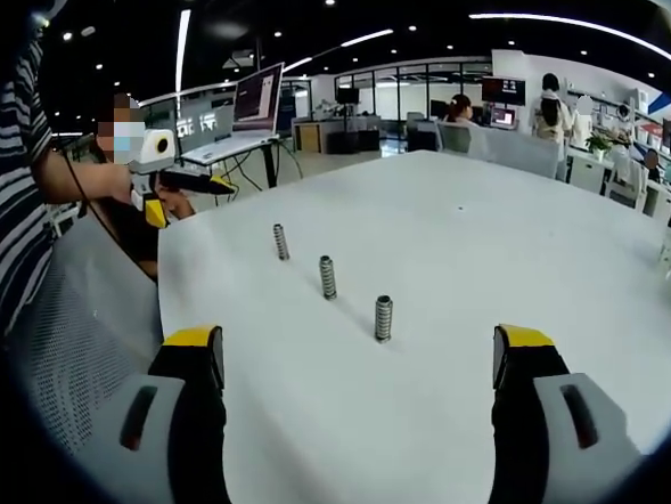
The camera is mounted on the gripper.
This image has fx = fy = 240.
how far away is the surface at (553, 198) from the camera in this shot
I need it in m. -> ~0.560 meters
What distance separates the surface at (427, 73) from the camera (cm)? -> ~412.3 centimeters
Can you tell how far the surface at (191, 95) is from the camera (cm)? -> ~378.8 centimeters
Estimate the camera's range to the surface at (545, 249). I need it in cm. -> ~33.5 centimeters
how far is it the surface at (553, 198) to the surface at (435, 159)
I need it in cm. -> ~64.4 centimeters
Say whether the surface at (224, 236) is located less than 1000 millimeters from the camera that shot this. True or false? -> True
